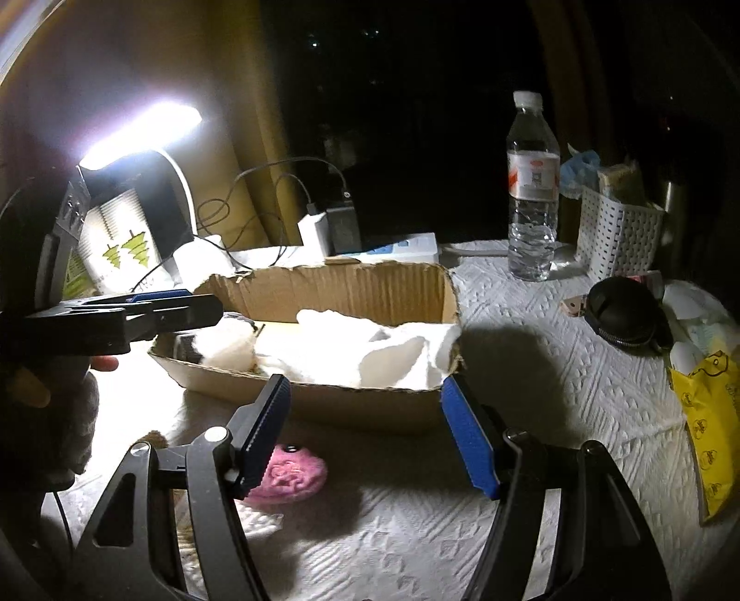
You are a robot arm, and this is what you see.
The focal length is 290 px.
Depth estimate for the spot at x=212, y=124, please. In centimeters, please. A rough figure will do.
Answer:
42 centimeters
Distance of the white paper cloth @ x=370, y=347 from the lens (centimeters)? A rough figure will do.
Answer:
18 centimeters
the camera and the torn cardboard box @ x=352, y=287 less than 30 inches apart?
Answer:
Yes
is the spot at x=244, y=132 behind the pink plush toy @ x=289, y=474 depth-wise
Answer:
Yes
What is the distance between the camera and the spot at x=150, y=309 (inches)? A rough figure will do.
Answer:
4 inches
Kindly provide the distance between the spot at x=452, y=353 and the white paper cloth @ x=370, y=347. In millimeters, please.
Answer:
51 millimeters
